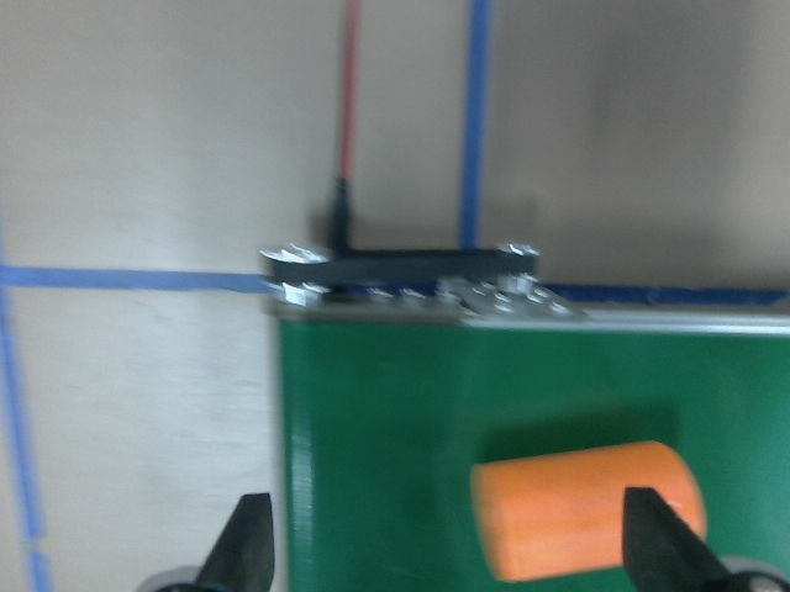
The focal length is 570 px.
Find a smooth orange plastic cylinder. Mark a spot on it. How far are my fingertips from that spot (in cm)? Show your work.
Where the fingertips would meet: pixel (442, 503), depth ≈ 16.0 cm
Smooth orange plastic cylinder: pixel (547, 511), depth ≈ 23.9 cm
Ahead = object depth − fingertip depth = 23.9 − 16.0 = 7.9 cm
Right of the fingertips ≈ 5.0 cm
Down from the fingertips ≈ 3.2 cm
Straight-line distance = √(ahead² + right² + down²) = √(7.9² + 5.0² + 3.2²) = 9.9 cm
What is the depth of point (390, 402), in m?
0.250
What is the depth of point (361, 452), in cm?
25.3
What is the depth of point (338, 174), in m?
0.296
